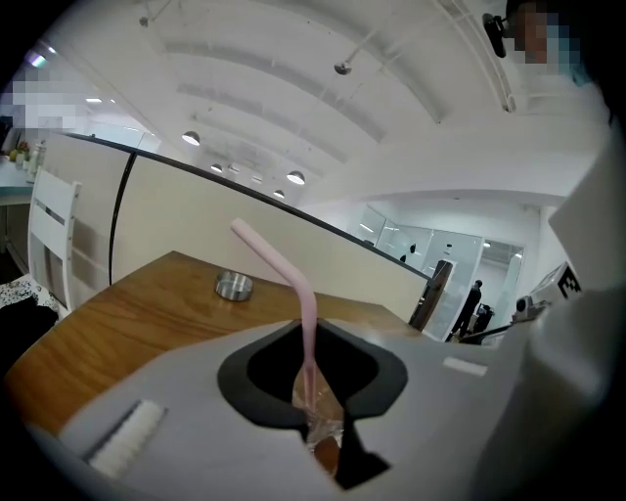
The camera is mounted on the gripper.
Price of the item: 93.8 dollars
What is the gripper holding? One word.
Straw
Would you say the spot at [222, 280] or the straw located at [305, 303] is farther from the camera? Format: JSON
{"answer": "spot at [222, 280]"}
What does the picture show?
A wide-angle view from a gripper shows a pink bent straw held above a wooden table in a bright indoor room.
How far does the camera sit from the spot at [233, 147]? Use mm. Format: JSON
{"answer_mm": 4554}
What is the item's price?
The item's price is 93.8 dollars.
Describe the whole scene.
A gripper with dark jaws is in the foreground, near a wooden table with a small round metallic object on it. Behind the table is a pale partition, with a white chair to the left and glass walls to the right. Lamps hang from a white ceiling, and a person in dark clothes stands in the background.
